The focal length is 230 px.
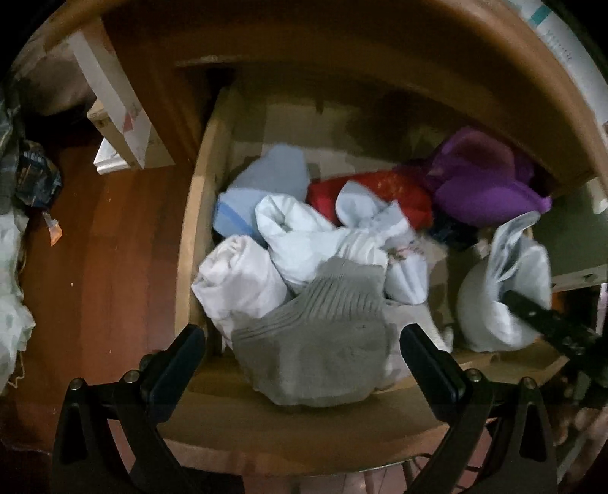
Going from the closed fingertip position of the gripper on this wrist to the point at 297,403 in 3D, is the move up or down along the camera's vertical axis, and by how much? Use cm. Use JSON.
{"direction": "down", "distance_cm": 3.8}

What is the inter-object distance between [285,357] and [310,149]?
20.3 cm

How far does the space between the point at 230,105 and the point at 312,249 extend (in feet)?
0.491

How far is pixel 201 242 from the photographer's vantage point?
147 mm

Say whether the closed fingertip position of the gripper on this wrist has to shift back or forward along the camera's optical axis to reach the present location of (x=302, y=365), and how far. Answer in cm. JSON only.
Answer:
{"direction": "back", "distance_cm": 2.6}

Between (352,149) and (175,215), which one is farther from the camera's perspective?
(175,215)

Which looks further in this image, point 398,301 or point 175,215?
point 175,215

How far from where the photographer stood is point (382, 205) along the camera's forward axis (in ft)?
0.574

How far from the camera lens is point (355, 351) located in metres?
0.108

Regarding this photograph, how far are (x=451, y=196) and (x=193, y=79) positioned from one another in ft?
0.731

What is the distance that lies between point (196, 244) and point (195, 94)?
11.4cm

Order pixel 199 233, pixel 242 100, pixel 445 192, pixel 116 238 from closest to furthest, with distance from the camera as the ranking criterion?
1. pixel 199 233
2. pixel 445 192
3. pixel 242 100
4. pixel 116 238

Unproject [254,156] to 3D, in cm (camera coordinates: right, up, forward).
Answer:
(-4.9, 10.3, 21.8)

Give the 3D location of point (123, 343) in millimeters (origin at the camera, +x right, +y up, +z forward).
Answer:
(-408, -194, 389)

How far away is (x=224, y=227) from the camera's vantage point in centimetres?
15.8

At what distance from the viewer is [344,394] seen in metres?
0.102

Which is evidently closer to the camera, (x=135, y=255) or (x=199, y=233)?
(x=199, y=233)

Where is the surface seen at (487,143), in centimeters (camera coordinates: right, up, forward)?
(16.4, 10.2, 14.0)

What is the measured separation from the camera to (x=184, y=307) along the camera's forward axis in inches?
5.01

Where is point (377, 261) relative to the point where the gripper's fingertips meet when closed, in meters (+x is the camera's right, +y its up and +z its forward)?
(0.050, 0.033, 0.022)

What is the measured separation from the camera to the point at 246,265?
0.435 feet

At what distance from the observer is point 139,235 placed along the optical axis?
0.438 meters

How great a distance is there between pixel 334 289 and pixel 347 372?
0.146 ft

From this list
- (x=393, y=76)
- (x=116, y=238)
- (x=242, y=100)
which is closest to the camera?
(x=393, y=76)

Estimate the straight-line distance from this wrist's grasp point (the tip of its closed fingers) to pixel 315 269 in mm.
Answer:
36

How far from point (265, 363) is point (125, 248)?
0.511m

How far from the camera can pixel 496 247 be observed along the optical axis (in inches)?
5.36
